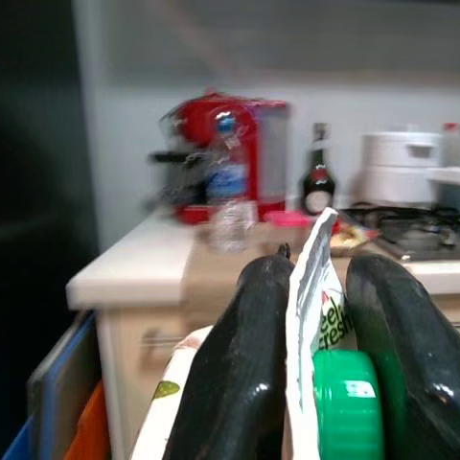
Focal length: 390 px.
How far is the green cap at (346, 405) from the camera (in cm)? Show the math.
True size ~ 1.1 cm
Endpoints: (317, 408), (380, 403)
Size in pixels = sqrt((380 - 317)**2 + (408 - 403)**2) = 63 px
Depth = focal length * true size / size in pixels = 390 * 1.1 / 63 = 6.8 cm
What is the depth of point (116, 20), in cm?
90.7
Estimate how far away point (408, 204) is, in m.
0.867
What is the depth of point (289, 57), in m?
0.979
